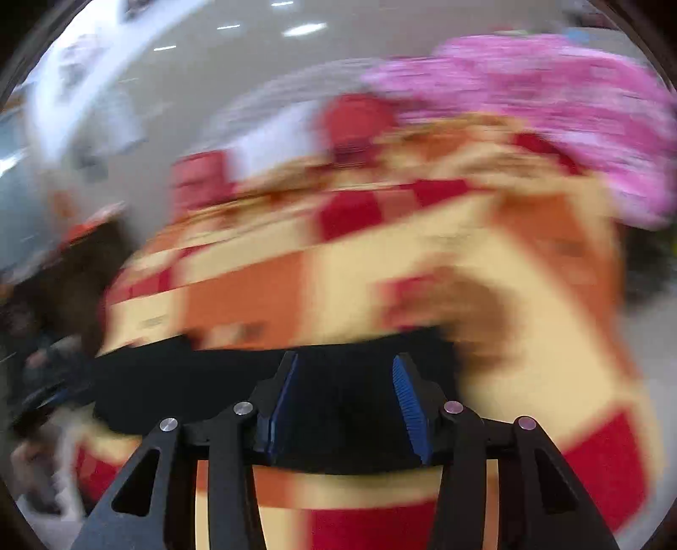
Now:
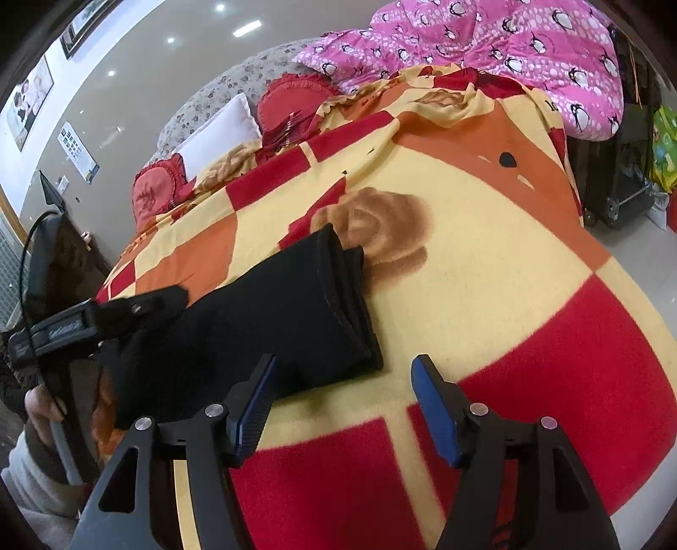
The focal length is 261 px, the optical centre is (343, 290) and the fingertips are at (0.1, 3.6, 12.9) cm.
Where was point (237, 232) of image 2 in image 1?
[310, 273]
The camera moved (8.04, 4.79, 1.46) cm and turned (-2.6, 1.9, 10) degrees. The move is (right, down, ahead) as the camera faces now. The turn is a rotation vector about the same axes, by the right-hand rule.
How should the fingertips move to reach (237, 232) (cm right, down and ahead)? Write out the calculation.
In image 1: (310, 273)
Lens distortion: too large to triangulate
Estimated depth: about 31.7 cm
Right of the camera: about -14.0 cm
Down from the camera: about -7.6 cm
Offset = (right, down, depth) - fingertips = (-14.0, -7.6, 31.7) - (0.1, 3.6, 12.9) = (-14.1, -11.2, 18.8) cm
Would closing now pinch that exact spot? no
